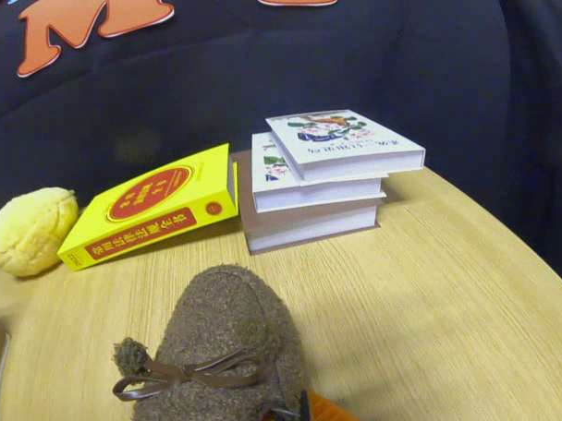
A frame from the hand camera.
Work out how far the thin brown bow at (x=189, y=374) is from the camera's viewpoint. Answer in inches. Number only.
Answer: 4.3
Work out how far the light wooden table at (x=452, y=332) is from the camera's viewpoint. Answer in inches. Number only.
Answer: 8.1
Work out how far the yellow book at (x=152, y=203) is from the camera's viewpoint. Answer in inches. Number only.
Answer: 14.6
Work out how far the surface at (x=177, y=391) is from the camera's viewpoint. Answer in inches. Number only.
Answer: 3.9
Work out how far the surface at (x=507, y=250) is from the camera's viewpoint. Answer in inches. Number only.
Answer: 11.5
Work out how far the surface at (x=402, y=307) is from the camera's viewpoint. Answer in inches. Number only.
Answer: 9.5
